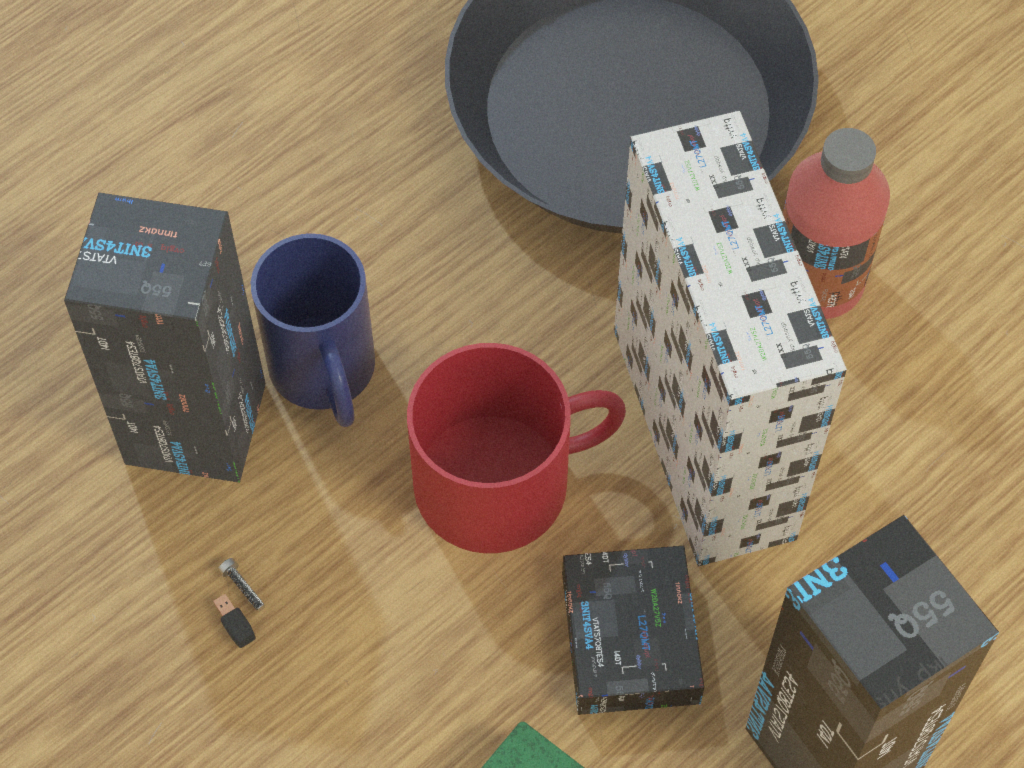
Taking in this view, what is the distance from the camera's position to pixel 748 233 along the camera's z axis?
1.08m

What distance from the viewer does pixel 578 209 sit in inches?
52.69

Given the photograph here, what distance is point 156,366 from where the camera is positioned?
1.13m

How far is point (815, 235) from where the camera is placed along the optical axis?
1226mm

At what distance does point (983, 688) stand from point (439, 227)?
1.451 ft

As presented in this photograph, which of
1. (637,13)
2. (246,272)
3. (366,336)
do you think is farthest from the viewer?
(637,13)

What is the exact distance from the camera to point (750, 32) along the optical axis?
1393 millimetres

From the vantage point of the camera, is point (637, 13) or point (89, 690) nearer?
point (89, 690)

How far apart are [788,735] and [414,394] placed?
27.9 cm

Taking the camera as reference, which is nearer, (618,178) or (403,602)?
(403,602)

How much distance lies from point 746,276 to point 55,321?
467 millimetres

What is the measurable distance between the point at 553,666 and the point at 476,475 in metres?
0.13

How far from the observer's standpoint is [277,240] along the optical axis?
1.33 m

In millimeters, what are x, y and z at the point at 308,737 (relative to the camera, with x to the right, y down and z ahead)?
(-115, 199, 1175)

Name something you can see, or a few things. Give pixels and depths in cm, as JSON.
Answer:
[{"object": "box", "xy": [723, 337], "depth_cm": 105.6}]

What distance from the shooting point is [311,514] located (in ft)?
4.07

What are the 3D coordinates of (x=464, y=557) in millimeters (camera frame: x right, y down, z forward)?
(-28, 102, 1228)

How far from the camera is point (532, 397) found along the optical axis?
1.23 m
